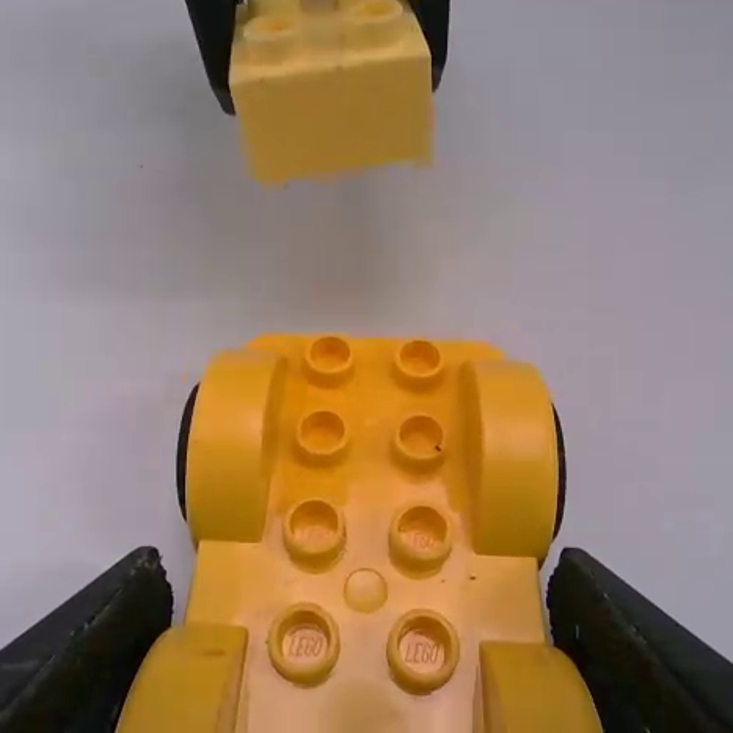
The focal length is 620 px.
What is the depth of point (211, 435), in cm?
9.2
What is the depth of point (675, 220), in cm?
17.1
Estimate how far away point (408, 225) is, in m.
0.169
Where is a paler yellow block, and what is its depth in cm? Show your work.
Location: (328, 66)
Edge pixels: (229, 82), (430, 74)
Size in the image = √((430 - 229)² + (82 - 74)²) = 201 px
Physical size ≈ 3.3 cm
Distance from the camera = focal length · physical size / size in the image = 620 · 3.3 / 201 = 10.2 cm
